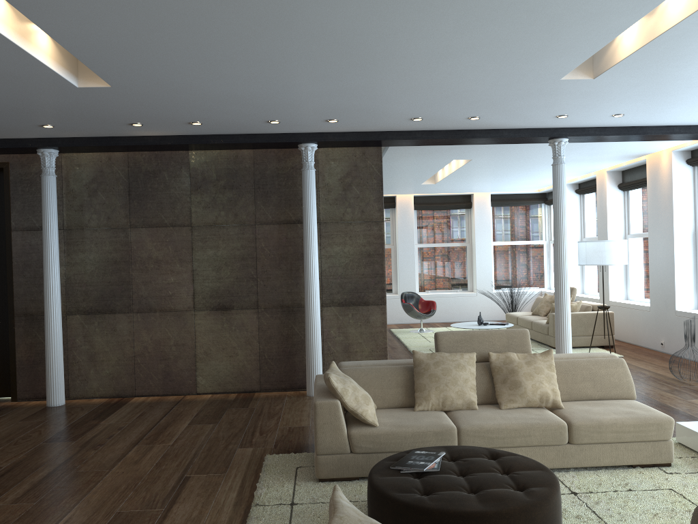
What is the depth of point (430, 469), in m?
3.518
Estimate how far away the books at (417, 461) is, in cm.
354.8
